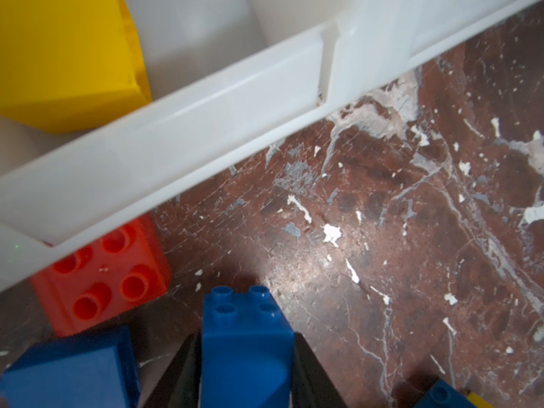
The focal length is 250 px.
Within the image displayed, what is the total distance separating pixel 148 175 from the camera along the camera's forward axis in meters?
0.065

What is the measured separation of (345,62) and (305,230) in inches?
2.72

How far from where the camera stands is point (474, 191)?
147 millimetres

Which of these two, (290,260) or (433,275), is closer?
(290,260)

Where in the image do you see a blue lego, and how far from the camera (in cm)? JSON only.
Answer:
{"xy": [245, 368], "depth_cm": 8.1}

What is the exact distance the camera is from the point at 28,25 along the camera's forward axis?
57mm

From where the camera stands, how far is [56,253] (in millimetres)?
63

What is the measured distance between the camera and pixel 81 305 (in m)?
0.076

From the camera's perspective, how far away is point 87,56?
0.200 feet

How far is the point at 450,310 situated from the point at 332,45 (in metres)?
0.150

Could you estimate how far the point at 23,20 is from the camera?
0.056 metres

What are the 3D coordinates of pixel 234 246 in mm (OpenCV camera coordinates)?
(-18, 18, 112)

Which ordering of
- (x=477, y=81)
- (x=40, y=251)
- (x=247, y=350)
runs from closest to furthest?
(x=40, y=251)
(x=247, y=350)
(x=477, y=81)

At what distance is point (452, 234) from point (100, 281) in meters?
0.170

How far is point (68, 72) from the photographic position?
6.0 centimetres

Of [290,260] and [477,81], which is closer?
[290,260]

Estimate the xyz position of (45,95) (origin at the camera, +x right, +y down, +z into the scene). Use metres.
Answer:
(-0.059, -0.027, 0.059)

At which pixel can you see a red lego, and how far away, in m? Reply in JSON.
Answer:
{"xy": [103, 277], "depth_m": 0.081}

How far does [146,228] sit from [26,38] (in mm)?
60
